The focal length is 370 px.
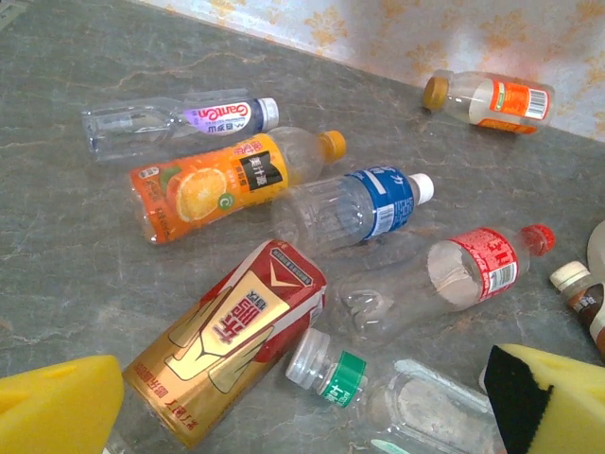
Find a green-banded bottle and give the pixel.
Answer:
[333,376]

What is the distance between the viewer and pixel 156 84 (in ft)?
1.384

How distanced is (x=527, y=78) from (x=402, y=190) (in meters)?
0.327

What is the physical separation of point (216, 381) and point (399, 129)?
377 mm

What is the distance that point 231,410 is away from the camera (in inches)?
9.91

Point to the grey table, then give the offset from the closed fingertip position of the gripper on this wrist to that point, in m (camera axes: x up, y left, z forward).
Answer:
[57,236], offset (0.027, 0.201, 0.212)

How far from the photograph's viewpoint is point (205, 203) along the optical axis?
29.6 cm

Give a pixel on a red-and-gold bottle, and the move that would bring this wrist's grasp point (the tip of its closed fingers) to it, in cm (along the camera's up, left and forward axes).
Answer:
[227, 350], offset (-4.0, 4.4, 13.1)

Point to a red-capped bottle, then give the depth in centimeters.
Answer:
(463, 274), 30.4 centimeters

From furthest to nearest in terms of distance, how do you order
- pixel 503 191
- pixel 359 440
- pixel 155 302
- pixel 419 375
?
pixel 503 191 → pixel 155 302 → pixel 359 440 → pixel 419 375

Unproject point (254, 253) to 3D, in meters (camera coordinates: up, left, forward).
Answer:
(-0.018, 0.031, 0.270)

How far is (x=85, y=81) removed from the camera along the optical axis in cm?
40.2

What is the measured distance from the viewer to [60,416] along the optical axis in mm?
73

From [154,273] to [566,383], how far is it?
0.959 feet

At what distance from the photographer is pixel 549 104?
46.6 cm

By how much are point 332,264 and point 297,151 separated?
0.355 ft

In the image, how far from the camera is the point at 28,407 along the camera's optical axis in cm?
6.6

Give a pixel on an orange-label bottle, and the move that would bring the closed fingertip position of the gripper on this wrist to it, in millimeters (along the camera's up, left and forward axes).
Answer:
(217,184), offset (69, 65, 205)

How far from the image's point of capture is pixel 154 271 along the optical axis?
30.8cm

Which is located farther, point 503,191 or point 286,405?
point 503,191

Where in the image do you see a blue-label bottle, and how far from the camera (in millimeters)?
[364, 208], 313 millimeters

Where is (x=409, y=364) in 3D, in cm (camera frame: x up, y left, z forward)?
(-9.4, -7.7, 25.6)
